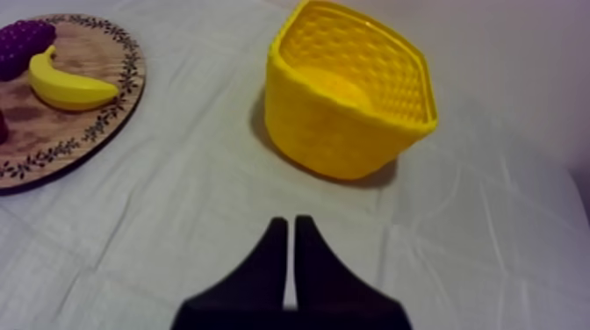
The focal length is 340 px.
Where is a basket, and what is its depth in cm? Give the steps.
Location: (351, 111)
Endpoints: (269, 53), (420, 139)
Size in pixels = √((420 - 269)² + (139 - 53)²) = 174 px
Physical size ≈ 15.8 cm
Depth = focal length × physical size / size in pixels = 340 × 15.8 / 174 = 30.9 cm
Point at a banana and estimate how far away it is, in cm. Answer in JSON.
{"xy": [76, 93], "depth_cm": 27.9}
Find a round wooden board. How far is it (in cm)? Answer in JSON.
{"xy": [56, 139], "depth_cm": 26.7}
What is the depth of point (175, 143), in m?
0.325
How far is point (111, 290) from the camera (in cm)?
22.0
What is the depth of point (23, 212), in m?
0.220
